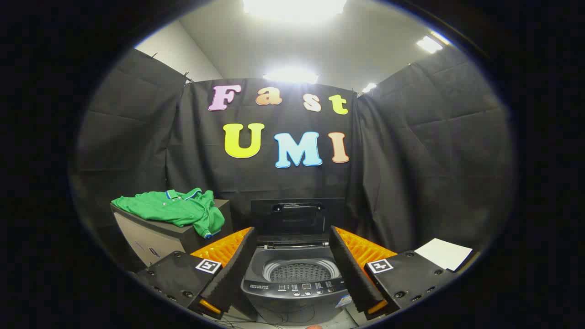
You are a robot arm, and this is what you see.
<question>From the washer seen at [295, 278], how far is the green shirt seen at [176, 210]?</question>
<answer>51.2 centimeters</answer>
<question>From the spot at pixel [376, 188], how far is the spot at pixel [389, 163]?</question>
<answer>23.9 centimeters</answer>
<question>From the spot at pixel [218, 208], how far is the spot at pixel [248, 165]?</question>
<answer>71.0 centimeters</answer>
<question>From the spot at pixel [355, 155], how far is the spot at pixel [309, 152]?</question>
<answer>42.5 centimeters</answer>
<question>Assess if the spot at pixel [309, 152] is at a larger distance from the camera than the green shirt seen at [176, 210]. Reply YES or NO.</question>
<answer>YES</answer>
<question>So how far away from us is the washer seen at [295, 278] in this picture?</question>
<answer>44.4 centimeters</answer>
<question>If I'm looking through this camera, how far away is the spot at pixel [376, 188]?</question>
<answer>102.2 centimeters</answer>
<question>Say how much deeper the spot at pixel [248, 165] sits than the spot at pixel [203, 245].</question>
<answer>80.9 centimeters</answer>
